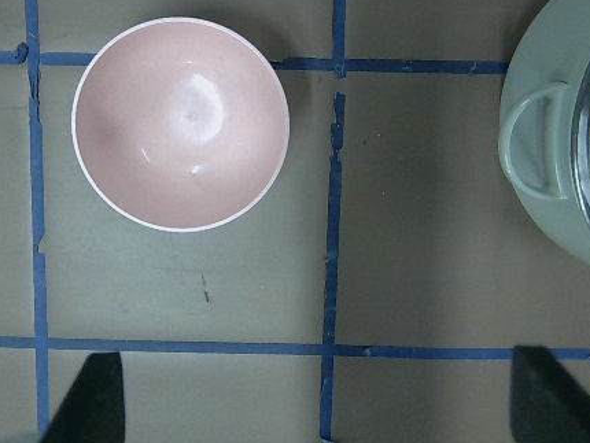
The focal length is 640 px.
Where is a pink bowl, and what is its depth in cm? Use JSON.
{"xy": [181, 115], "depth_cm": 49.5}
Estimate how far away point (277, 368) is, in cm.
53.4
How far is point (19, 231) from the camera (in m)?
0.519
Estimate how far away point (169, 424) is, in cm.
54.3
